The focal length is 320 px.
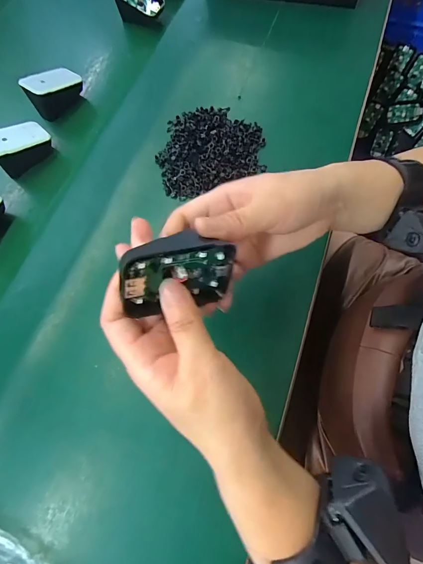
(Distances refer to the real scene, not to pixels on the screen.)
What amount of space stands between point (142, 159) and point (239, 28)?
248mm

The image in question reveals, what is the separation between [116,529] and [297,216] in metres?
0.276

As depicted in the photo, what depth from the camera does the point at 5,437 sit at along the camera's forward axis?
276mm

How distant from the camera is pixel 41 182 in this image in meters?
0.389

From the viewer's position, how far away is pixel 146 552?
24.4 cm

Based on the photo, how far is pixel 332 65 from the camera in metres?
0.453

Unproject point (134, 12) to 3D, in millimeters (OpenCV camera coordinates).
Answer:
(-110, -385, 450)

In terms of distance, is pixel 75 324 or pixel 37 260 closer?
pixel 75 324

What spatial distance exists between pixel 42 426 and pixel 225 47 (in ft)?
1.683

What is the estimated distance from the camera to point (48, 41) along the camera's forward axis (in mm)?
684

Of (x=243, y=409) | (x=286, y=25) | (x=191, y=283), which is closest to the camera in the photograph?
(x=243, y=409)

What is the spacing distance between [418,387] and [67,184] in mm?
422

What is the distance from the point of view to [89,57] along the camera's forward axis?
2.400ft

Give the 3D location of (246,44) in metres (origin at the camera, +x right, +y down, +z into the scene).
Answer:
(0.049, -0.331, 0.439)

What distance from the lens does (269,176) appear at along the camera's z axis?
0.225 meters

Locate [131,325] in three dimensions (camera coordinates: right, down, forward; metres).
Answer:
(-0.048, 0.026, 0.189)

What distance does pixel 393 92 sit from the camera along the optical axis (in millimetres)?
624

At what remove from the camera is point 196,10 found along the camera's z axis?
1.602ft

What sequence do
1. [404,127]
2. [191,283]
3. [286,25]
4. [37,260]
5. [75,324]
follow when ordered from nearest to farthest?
[191,283], [75,324], [37,260], [286,25], [404,127]

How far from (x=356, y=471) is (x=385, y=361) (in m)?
0.153

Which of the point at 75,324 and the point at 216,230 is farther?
the point at 75,324

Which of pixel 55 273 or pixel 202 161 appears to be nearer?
pixel 55 273

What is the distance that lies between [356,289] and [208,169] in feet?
0.836
